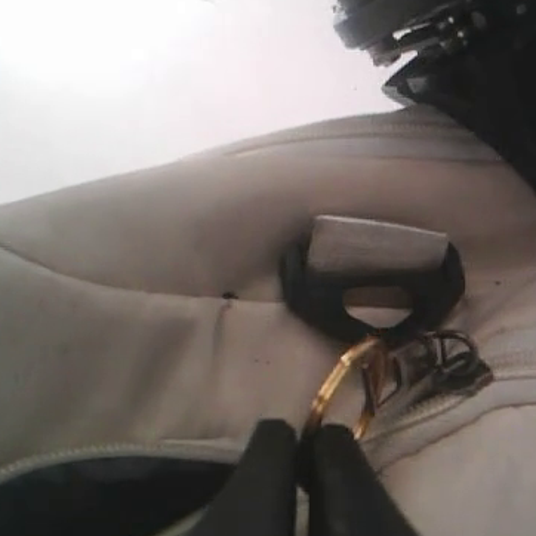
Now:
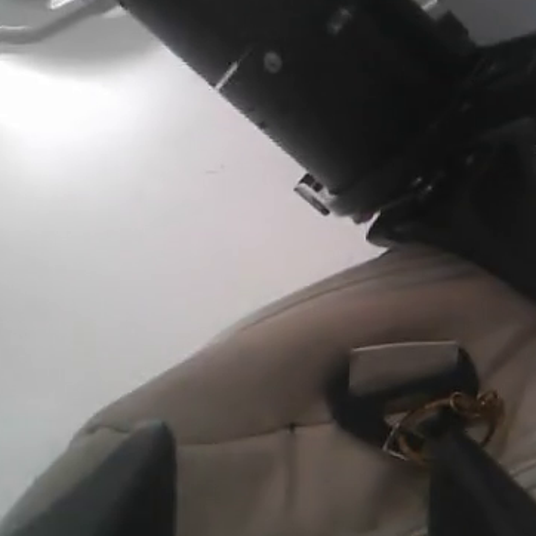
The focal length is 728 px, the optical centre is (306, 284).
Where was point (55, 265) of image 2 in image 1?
[12, 74]
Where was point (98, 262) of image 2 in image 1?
[61, 80]
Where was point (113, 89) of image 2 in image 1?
out of view
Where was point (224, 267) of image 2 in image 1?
[202, 111]
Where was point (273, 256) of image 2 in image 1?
[258, 110]
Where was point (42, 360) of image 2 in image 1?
out of view
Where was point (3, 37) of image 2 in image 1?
out of view
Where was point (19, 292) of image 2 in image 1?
out of view
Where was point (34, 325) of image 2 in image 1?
out of view
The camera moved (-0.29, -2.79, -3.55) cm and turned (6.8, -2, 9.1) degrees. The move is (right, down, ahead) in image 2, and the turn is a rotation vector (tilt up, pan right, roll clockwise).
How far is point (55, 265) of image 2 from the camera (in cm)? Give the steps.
Match in image 1: (12, 74)
Lens distortion: small
Without the rotation = (12, 74) rotated by (-6.8, 2, -9.1) degrees = (26, 212)
Disparity in y = 212 - 265 = -53 px
Pixels from centre = 212 - 284 = -72 px
Depth = (focal length * move down - pixels from centre * move ahead) / disparity = (728 * (-2.79) - (-72) * (-3.55)) / (-53) = (-2031.12 - 255.6) / (-53) = -2286.72 / (-53) = 43.1 cm
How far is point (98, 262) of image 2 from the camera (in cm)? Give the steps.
Match in image 1: (61, 80)
Lens distortion: small
Without the rotation = (61, 80) rotated by (-6.8, 2, -9.1) degrees = (73, 210)
Disparity in y = 210 - 262 = -52 px
Pixels from centre = 210 - 284 = -74 px
Depth = (focal length * move down - pixels from centre * move ahead) / disparity = (728 * (-2.79) - (-74) * (-3.55)) / (-52) = (-2031.12 - 262.7) / (-52) = -2293.82 / (-52) = 44.1 cm
